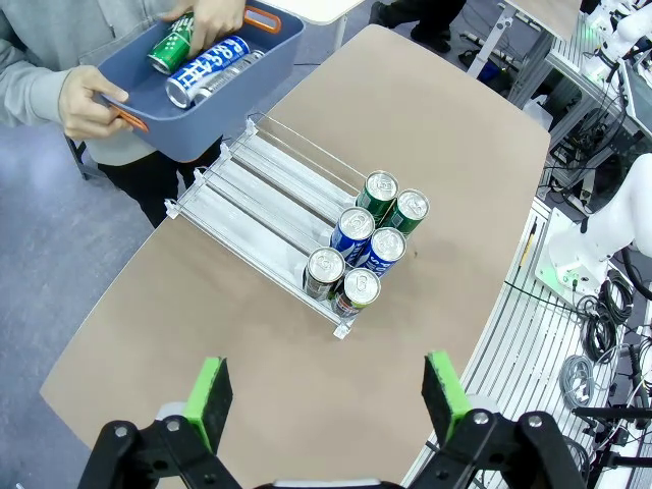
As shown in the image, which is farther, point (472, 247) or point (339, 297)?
point (472, 247)

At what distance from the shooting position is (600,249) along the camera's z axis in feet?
2.342

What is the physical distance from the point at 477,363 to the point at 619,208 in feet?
1.605

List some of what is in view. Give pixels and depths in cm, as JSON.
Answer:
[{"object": "dispenser", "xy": [255, 185], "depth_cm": 65.9}]

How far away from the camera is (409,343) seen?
605mm

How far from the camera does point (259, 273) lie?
0.610m

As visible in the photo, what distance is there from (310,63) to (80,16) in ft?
6.025

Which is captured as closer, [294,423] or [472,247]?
[294,423]

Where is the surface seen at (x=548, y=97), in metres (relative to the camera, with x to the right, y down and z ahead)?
(1.266, -0.858, 1.717)

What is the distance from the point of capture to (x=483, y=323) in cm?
63.6

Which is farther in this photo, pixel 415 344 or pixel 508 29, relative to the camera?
pixel 508 29

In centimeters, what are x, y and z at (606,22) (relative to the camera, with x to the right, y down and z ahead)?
(178.3, -143.2, 151.3)

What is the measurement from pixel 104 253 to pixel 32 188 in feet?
2.157

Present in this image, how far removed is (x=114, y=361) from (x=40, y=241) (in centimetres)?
137.0

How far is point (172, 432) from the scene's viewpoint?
91 millimetres

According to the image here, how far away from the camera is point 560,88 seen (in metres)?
1.805

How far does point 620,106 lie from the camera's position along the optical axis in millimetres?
1269

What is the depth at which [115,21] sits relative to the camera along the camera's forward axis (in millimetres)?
417
